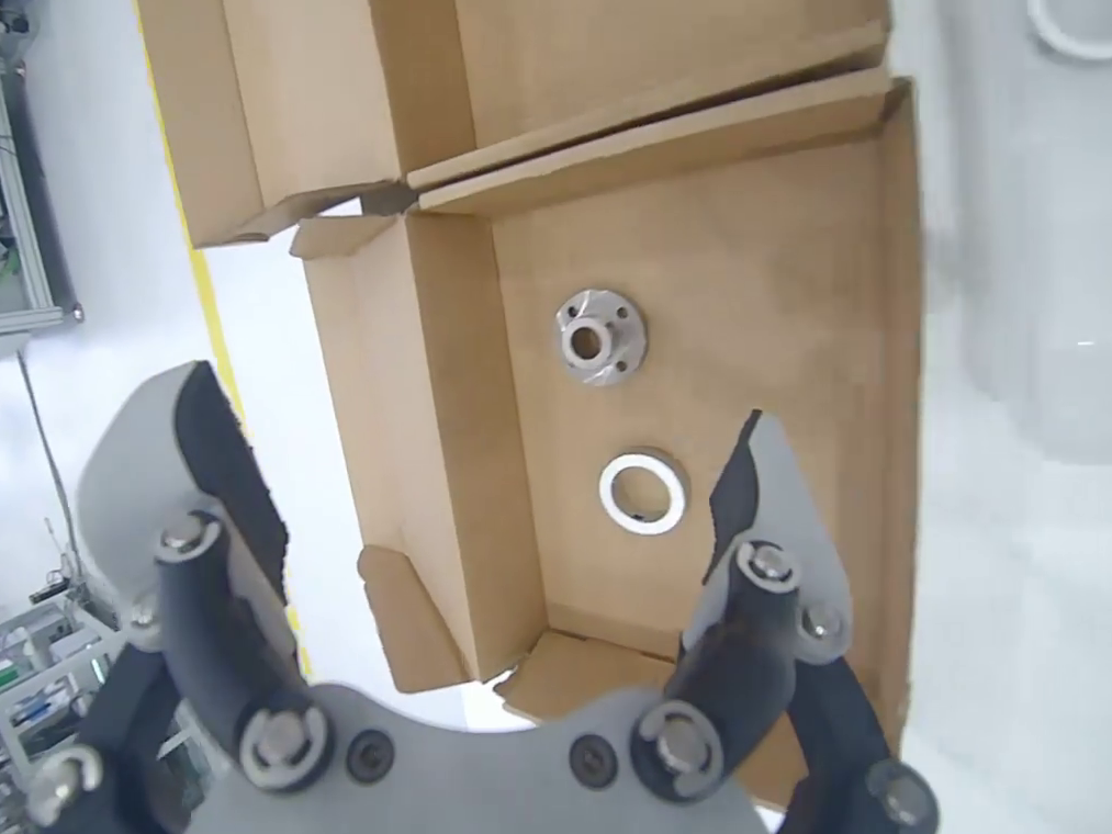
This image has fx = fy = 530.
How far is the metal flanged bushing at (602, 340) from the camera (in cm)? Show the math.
Physical span ≈ 5.5 cm
Endpoints: (594, 289), (609, 384)
Apparent span = √((609 − 594)² + (384 − 289)²) = 96 px
Depth = focal length × physical span / apparent span = 530 × 5.5 / 96 = 30.4 cm
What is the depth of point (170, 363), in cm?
204.3
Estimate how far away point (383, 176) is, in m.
0.290
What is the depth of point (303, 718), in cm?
6.0
